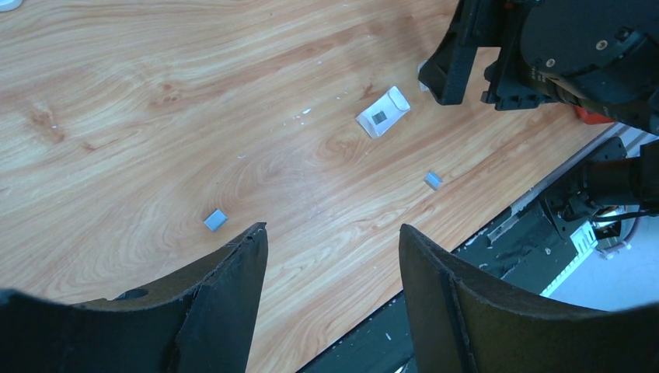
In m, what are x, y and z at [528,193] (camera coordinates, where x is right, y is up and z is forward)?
(0.254, -0.006, 0.440)

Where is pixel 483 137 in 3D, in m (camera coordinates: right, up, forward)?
(0.185, 0.065, 0.417)

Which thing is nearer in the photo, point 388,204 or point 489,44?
point 489,44

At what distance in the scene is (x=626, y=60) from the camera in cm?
15.3

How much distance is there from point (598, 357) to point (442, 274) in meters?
0.049

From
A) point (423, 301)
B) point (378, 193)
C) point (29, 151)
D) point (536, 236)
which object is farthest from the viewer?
point (536, 236)

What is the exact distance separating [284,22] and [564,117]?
412mm

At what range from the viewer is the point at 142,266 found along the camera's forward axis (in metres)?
0.270

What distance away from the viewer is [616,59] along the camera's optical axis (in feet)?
0.499

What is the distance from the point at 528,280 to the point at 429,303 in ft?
1.279

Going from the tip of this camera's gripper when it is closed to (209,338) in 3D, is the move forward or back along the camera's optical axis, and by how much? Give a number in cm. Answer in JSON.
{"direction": "back", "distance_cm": 7.1}

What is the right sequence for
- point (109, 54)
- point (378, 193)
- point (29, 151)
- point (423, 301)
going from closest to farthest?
point (423, 301), point (29, 151), point (109, 54), point (378, 193)

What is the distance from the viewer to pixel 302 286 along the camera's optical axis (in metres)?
0.318

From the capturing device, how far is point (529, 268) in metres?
0.420

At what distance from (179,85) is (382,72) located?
0.207 meters

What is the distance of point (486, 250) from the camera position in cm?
40.2

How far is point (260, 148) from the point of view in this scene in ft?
1.028

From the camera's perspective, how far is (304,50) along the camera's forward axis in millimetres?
337

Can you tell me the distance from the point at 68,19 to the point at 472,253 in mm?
448

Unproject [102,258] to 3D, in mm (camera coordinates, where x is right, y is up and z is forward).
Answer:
(-183, -54, 261)

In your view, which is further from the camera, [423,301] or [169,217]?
[169,217]

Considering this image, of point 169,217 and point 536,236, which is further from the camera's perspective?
point 536,236

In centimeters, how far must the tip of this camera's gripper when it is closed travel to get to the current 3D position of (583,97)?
15.9

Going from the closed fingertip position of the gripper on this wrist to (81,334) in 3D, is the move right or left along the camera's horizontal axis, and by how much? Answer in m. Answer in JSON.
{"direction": "left", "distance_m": 0.031}

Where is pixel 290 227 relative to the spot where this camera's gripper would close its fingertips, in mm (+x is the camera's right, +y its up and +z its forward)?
(-41, -18, 169)

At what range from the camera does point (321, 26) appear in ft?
1.134

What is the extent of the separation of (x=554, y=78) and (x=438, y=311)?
15.1 centimetres
